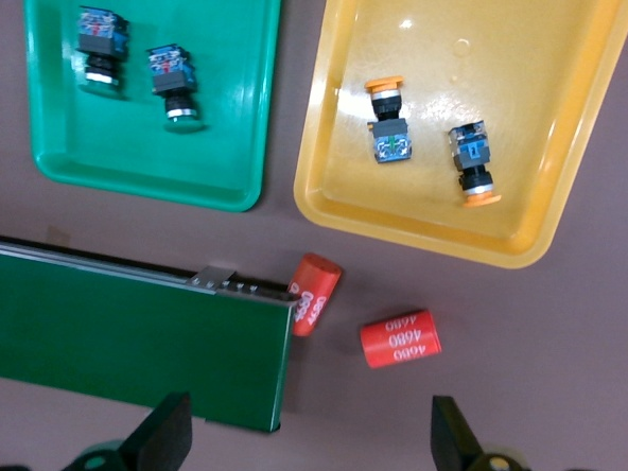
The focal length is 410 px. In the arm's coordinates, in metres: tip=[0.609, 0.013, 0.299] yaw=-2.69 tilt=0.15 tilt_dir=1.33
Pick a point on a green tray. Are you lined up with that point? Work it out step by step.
Green tray: pixel (100, 142)
Where the gripper would land: (355, 248)
Error right in the picture ≈ -0.282 m
Error up in the picture ≈ 0.119 m
Picture right, in the arm's axes = (cos(yaw), sin(yaw)) = (cos(-2.69), sin(-2.69)) = (-0.900, -0.436)
Picture up, in the arm's axes = (-sin(yaw), cos(yaw)) = (0.436, -0.900)
Move = error right · picture right + error up · picture up = -0.282 · (-0.900, -0.436) + 0.119 · (0.436, -0.900) = (0.306, 0.016) m
Goal = tip + move = (0.609, 0.013) + (0.306, 0.016) = (0.915, 0.029) m
Length of the move = √(0.306² + 0.016²) = 0.306 m
Lined up (within 0.02 m)? 0.306 ≥ 0.02, so no
